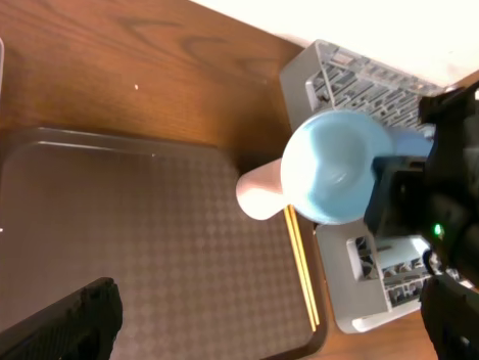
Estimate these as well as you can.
the cup at [320, 180] L/R:
right
the cup at [320, 180] distance along gripper axis:
227 millimetres
